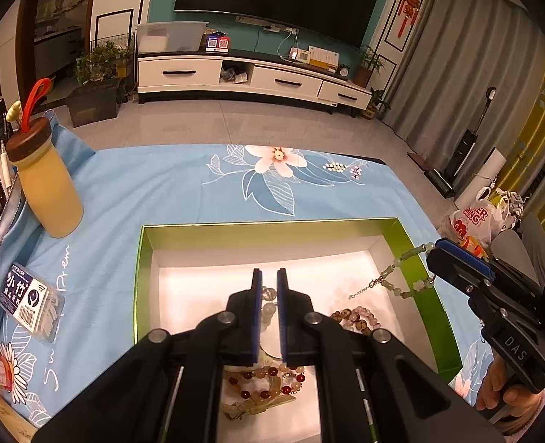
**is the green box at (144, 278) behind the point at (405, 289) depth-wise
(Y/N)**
N

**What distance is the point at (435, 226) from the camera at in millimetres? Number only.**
1199

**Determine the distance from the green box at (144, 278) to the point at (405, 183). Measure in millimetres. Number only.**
1718

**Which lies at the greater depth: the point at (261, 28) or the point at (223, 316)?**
point at (261, 28)

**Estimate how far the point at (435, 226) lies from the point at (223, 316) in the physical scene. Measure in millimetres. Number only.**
1579

